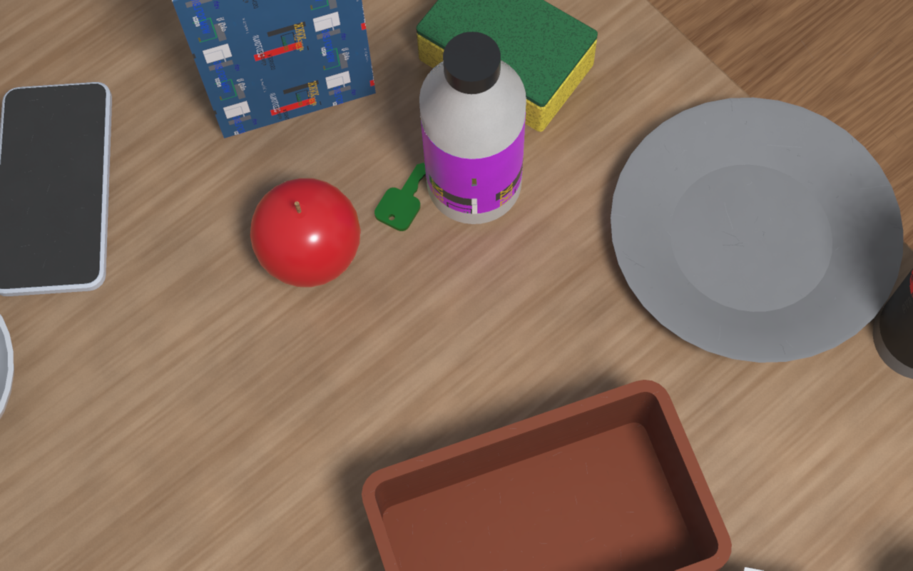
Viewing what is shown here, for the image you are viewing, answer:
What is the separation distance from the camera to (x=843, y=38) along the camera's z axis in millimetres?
1659

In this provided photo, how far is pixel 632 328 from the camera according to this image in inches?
31.48

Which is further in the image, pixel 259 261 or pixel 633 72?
pixel 633 72

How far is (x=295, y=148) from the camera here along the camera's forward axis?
84.9 cm

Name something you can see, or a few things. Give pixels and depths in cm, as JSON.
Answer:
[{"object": "phone", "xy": [54, 188], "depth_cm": 83.3}, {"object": "plate", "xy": [757, 230], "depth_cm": 81.7}]

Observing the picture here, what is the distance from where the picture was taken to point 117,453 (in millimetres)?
778

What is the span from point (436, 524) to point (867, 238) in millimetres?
305

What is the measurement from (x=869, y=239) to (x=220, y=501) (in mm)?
407

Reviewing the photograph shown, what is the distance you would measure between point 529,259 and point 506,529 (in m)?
0.165

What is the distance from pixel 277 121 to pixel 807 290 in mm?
341

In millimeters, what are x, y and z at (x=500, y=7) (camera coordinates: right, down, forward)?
(27, -172, 840)

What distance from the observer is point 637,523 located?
753mm

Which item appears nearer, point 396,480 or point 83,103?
point 396,480

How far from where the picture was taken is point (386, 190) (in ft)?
2.731

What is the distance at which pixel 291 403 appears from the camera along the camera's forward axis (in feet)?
2.581

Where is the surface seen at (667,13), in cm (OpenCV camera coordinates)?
(26.1, -33.6, 167.8)

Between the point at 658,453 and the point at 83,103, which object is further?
the point at 83,103

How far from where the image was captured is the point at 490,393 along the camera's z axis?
78.7 centimetres
